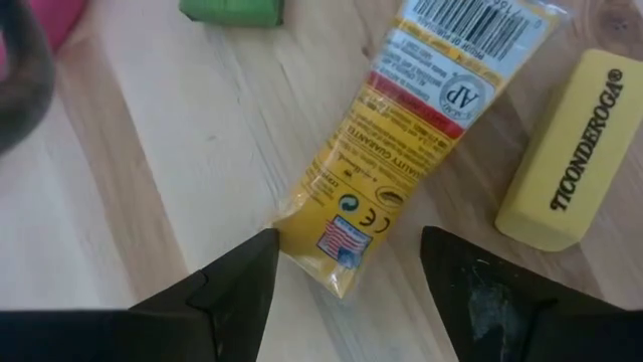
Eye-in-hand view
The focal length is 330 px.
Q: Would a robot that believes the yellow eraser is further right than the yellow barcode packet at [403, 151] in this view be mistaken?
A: No.
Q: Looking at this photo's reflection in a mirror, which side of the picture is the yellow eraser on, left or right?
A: Left.
